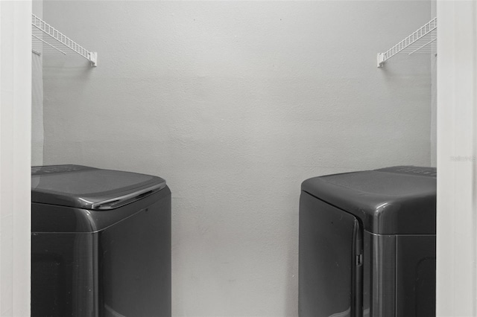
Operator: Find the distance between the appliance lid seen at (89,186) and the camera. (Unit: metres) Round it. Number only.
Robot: 1.87
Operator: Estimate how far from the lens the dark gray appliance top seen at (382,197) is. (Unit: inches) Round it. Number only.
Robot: 67
